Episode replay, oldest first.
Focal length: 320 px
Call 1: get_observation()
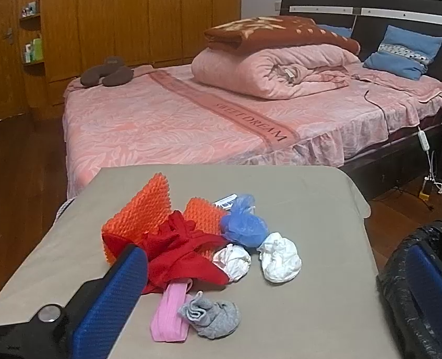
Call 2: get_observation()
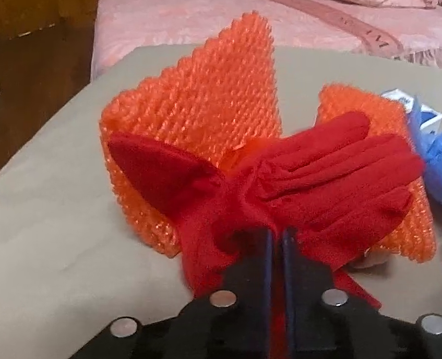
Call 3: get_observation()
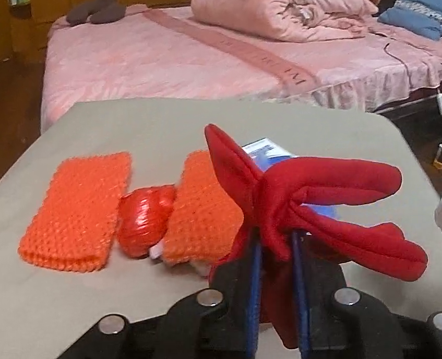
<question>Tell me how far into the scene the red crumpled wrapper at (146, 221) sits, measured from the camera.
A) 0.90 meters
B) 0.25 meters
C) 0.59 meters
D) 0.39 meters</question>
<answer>B) 0.25 meters</answer>
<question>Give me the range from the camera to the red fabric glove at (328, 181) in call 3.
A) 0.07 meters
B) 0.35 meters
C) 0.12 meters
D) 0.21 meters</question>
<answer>C) 0.12 meters</answer>
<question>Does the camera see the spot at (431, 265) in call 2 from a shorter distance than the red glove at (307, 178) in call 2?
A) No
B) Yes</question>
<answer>A) No</answer>
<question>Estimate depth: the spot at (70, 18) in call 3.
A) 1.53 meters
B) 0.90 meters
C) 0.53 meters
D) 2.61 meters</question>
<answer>A) 1.53 meters</answer>
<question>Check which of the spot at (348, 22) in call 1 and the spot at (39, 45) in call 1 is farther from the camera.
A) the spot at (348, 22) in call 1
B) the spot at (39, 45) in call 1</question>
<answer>B) the spot at (39, 45) in call 1</answer>
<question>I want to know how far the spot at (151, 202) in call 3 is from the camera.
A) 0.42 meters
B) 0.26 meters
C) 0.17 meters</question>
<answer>B) 0.26 meters</answer>
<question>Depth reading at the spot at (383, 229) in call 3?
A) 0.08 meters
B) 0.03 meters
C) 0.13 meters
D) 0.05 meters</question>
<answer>C) 0.13 meters</answer>
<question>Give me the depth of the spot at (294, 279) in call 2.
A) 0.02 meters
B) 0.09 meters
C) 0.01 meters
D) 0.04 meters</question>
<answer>B) 0.09 meters</answer>
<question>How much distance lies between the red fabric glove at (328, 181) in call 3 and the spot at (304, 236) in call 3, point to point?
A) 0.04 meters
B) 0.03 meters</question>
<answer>B) 0.03 meters</answer>
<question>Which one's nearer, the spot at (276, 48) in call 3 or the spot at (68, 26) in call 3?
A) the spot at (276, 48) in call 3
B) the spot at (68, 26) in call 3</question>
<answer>A) the spot at (276, 48) in call 3</answer>
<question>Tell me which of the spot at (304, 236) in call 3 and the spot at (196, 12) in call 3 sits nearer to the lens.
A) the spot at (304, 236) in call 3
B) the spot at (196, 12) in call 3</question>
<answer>A) the spot at (304, 236) in call 3</answer>
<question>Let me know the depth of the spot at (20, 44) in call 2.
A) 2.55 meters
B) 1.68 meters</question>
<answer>A) 2.55 meters</answer>
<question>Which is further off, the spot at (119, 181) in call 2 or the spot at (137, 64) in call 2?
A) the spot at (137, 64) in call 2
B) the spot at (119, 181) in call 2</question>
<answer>A) the spot at (137, 64) in call 2</answer>
